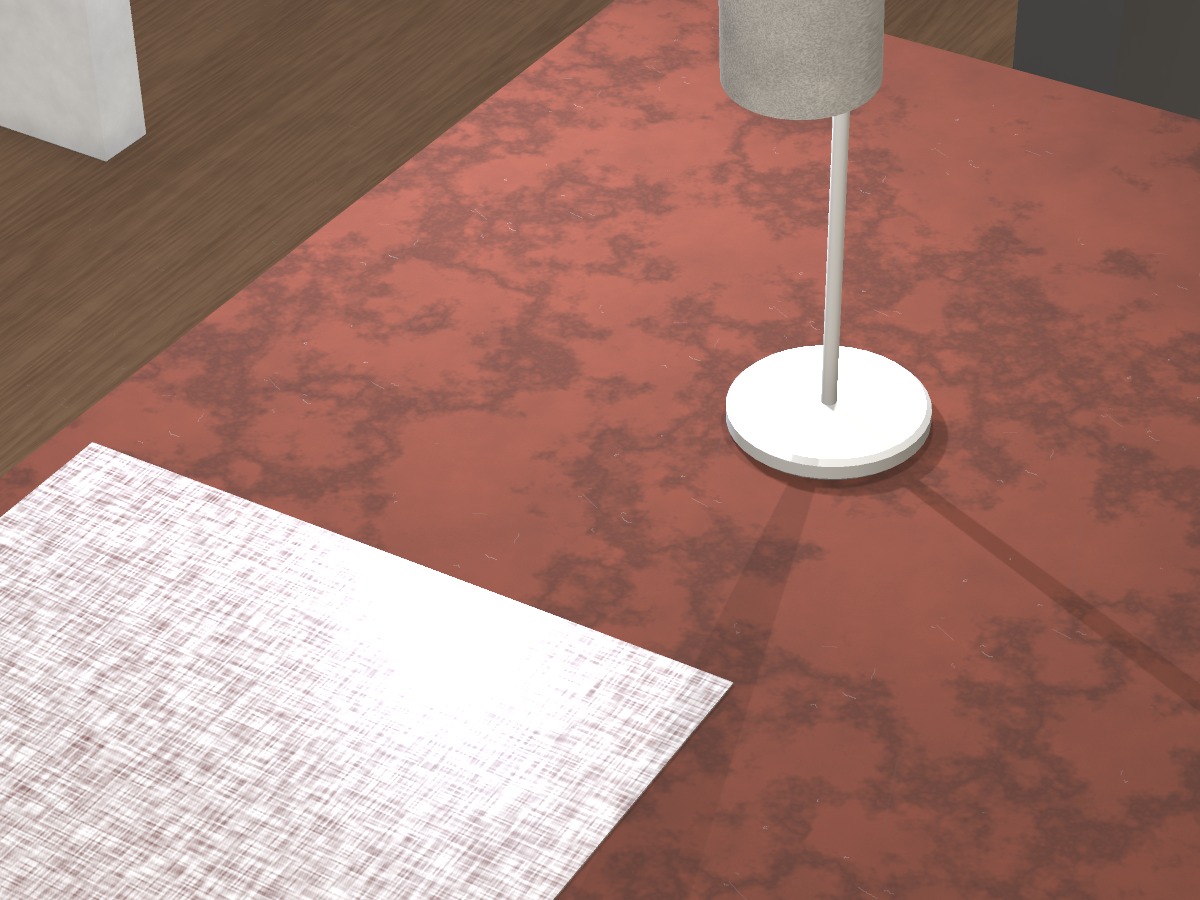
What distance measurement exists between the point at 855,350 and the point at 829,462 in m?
0.105

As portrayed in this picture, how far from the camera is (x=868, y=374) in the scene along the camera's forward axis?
5.231 ft

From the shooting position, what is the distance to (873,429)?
1.553m

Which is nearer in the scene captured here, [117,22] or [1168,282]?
[1168,282]

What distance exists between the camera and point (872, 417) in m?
1.562

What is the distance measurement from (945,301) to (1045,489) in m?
0.186

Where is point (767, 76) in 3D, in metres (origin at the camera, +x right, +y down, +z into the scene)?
(0.071, -0.159, 1.215)

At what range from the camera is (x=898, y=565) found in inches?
58.30

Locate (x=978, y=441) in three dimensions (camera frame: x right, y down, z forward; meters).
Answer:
(0.208, -0.005, 1.566)

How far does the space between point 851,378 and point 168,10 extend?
200.2 cm

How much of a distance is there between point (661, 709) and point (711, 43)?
2.214 feet

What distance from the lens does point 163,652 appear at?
1431 millimetres

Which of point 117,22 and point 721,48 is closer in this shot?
point 721,48

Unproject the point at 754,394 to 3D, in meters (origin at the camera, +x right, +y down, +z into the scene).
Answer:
(0.086, -0.031, 1.580)

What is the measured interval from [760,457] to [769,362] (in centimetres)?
7.9

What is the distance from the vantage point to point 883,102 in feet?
6.119

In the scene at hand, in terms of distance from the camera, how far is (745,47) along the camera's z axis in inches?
47.79

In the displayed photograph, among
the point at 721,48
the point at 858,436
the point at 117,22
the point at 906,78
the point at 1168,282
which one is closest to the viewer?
the point at 721,48

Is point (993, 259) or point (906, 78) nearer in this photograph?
point (993, 259)

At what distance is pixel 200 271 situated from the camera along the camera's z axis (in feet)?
9.706

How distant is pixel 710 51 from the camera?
192.3 centimetres

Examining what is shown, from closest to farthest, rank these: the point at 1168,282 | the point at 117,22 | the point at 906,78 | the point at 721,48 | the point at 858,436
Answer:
the point at 721,48 < the point at 858,436 < the point at 1168,282 < the point at 906,78 < the point at 117,22

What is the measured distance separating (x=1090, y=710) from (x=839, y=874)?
170 millimetres
